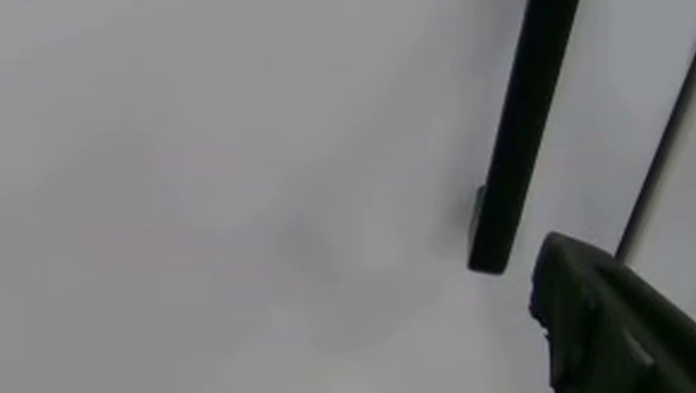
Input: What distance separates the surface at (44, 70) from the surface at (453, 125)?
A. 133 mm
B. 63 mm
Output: A
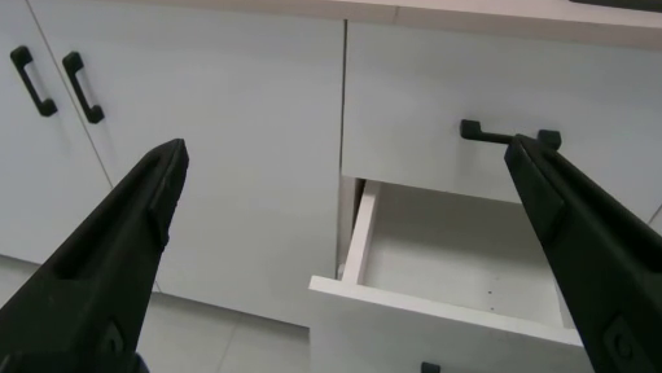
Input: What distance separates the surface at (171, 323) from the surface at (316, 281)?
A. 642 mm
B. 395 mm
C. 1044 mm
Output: A
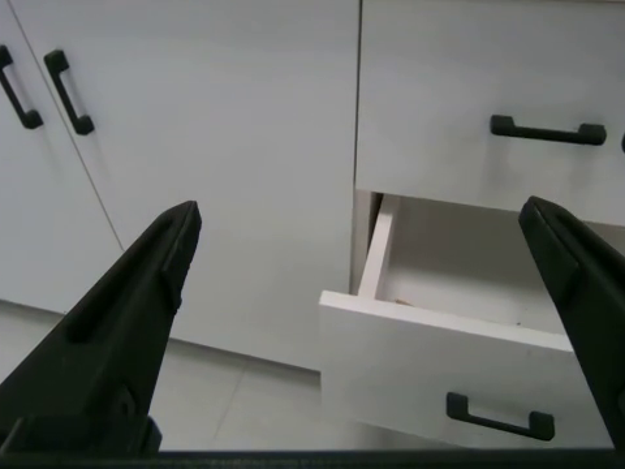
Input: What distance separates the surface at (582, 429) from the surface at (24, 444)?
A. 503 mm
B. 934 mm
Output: A
